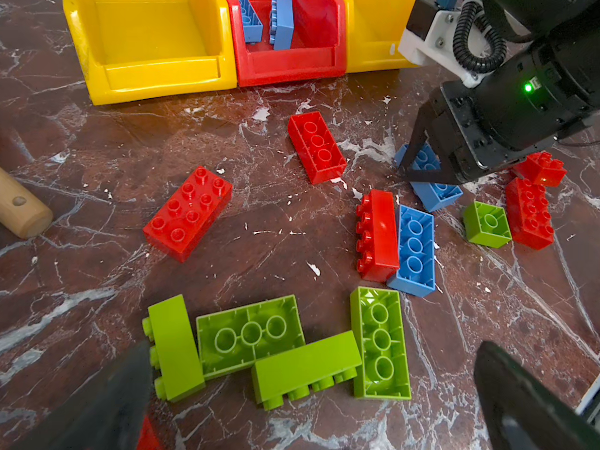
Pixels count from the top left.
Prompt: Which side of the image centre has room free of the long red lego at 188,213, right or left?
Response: Right

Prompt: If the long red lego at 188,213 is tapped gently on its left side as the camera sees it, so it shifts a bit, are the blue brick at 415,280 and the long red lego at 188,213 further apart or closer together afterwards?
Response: Closer together

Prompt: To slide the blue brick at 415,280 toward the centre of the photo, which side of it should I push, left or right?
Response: Right

